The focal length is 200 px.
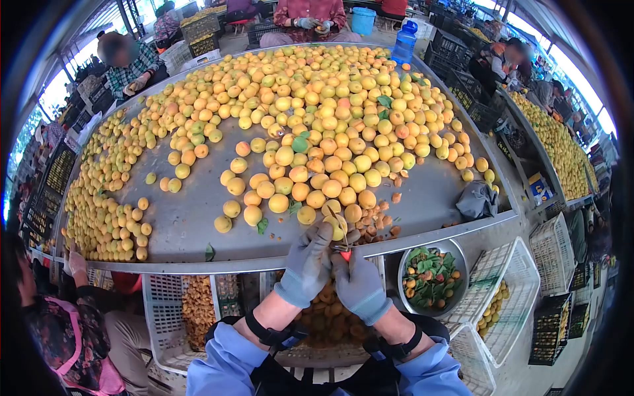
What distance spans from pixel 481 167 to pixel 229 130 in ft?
2.872

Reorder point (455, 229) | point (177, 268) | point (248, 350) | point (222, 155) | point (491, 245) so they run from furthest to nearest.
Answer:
1. point (491, 245)
2. point (222, 155)
3. point (455, 229)
4. point (177, 268)
5. point (248, 350)

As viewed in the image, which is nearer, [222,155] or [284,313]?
[284,313]

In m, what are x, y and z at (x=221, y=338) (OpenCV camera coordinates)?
(-0.158, 0.216, 0.265)

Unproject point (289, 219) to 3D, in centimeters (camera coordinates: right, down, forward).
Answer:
(-6.1, 2.1, 47.7)

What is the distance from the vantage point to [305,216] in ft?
1.470

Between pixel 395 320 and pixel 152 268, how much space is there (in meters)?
0.558

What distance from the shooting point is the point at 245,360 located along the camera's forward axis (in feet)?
0.831

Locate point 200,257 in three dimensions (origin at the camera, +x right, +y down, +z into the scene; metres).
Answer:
(-0.292, 0.120, 0.445)

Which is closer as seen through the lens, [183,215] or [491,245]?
[183,215]

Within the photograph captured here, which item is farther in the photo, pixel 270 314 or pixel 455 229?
pixel 455 229

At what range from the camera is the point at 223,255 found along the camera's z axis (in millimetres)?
448

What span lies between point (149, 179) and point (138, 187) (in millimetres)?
92

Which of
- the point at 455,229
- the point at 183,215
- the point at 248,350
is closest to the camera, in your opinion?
the point at 248,350

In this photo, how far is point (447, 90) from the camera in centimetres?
66.2

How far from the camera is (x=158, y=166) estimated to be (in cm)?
54.5

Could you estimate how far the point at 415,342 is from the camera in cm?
26.4

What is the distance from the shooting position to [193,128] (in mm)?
542

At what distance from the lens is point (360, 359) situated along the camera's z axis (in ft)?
1.576

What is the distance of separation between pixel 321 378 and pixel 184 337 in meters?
0.659

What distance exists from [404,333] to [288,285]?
208 millimetres

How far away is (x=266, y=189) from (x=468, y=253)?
3.483 feet

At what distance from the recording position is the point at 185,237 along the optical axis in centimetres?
46.4
